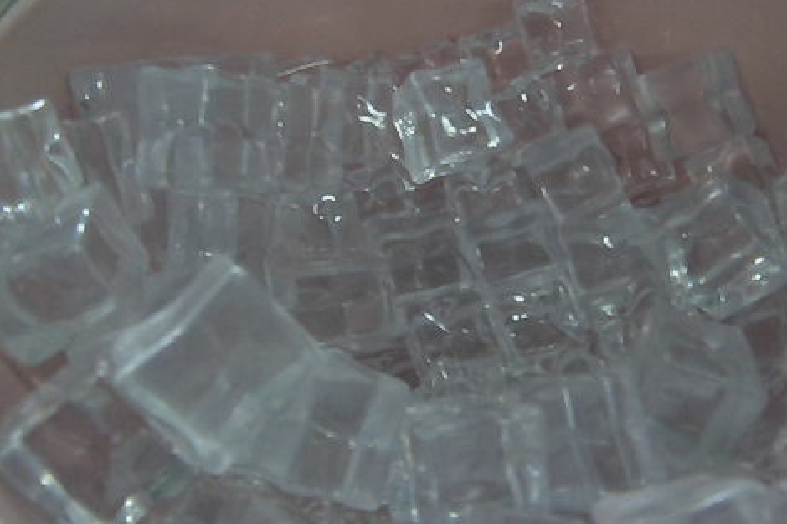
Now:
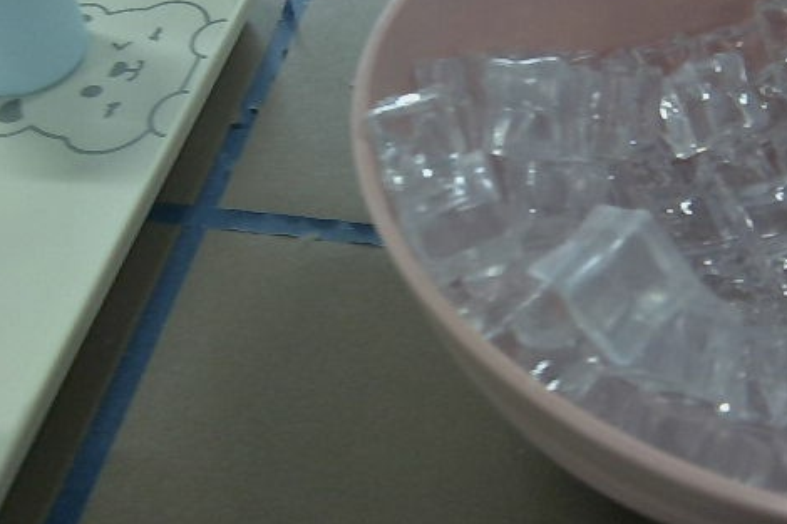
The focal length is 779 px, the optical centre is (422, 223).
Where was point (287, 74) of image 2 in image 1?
hidden
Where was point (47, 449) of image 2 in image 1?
out of view
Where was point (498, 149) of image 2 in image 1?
[163, 179]
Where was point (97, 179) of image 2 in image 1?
out of view
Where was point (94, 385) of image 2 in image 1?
out of view
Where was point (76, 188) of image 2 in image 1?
out of view
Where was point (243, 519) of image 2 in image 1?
out of view
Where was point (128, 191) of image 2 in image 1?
out of view
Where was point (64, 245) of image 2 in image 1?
out of view
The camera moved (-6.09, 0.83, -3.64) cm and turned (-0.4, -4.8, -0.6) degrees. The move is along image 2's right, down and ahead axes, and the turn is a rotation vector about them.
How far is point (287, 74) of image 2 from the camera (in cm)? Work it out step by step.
Match in image 1: hidden, so can't triangulate
Depth by eye ≈ 34.4 cm
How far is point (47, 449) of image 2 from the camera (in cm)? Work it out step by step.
Match in image 1: out of view, so can't triangulate
Depth by eye ≈ 23.8 cm
